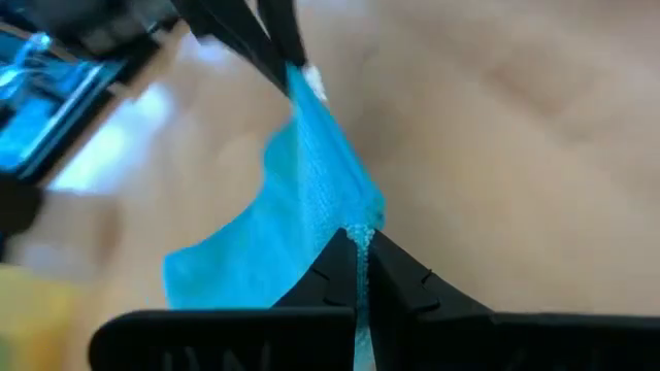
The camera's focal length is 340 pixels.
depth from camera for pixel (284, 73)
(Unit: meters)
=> about 0.183 m
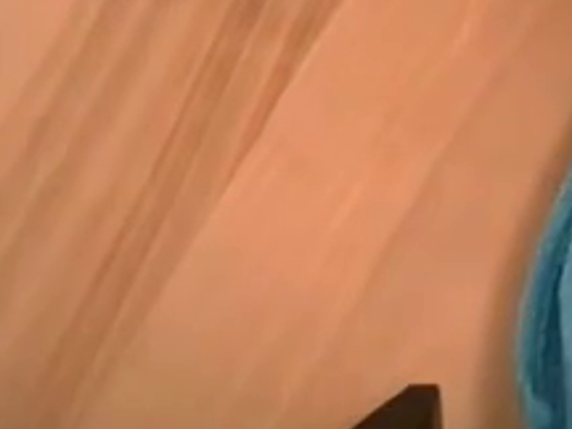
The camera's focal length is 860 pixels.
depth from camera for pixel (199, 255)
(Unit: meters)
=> about 0.119 m
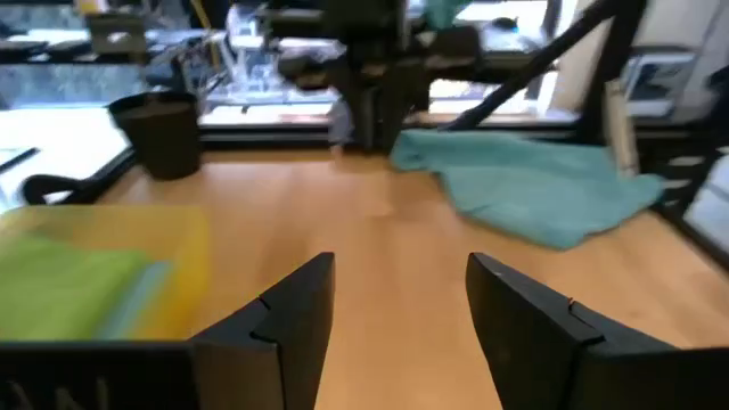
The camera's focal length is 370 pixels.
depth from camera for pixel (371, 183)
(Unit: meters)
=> about 0.525 m
